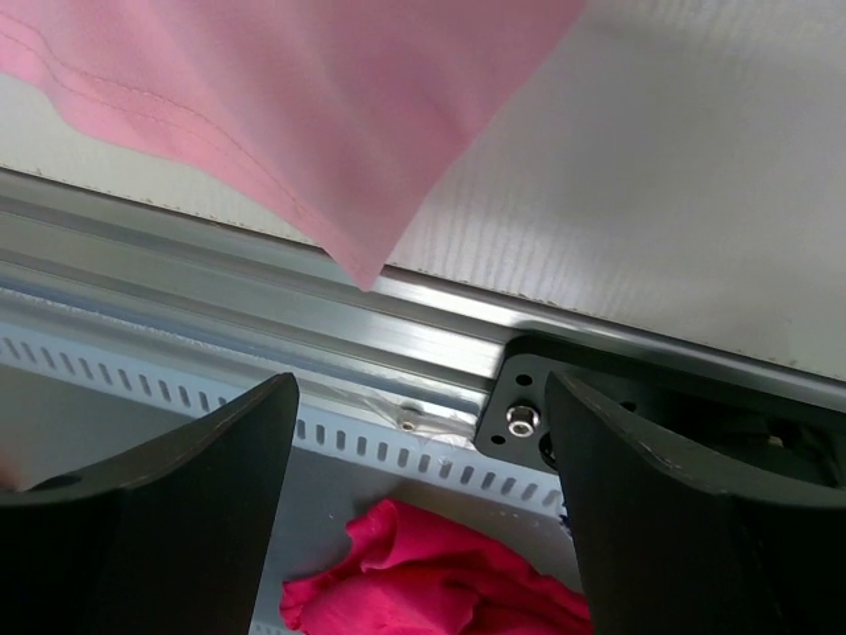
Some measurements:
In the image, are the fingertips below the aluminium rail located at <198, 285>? yes
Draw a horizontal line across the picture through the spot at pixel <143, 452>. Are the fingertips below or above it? above
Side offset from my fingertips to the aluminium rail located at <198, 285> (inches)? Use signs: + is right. -3.6
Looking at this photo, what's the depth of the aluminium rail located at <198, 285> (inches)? 8.4
